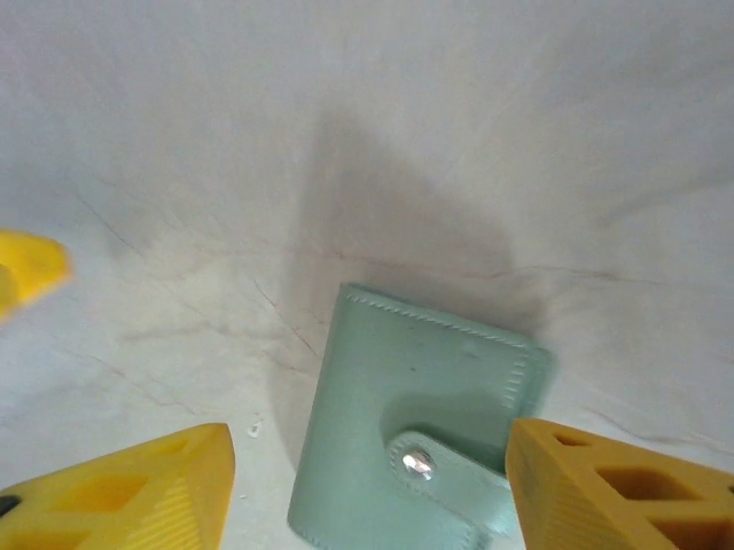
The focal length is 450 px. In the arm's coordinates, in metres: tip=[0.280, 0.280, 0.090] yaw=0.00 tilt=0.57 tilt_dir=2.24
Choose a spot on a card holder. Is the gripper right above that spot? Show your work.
Card holder: at (424, 389)
Where the gripper would land: (438, 374)
Error right in the image ≈ -0.005 m
Error up in the image ≈ -0.005 m
Image right, in the arm's axes = (cos(yaw), sin(yaw)) = (cos(0.00), sin(0.00)) = (1.000, 0.000)
Image up, in the arm's axes = (-sin(yaw), cos(yaw)) = (0.000, 1.000)
Move = error right * image right + error up * image up = -0.005 * (1.000, 0.000) + (-0.005) * (0.000, 1.000) = (-0.005, -0.005) m
Target = tip + move = (0.280, 0.280) + (-0.005, -0.005) = (0.275, 0.275) m
Length of the move = sqrt((-0.005)^2 + (-0.005)^2) = 0.007 m
Lined up (within 0.02 m)? 0.007 < 0.02, so yes
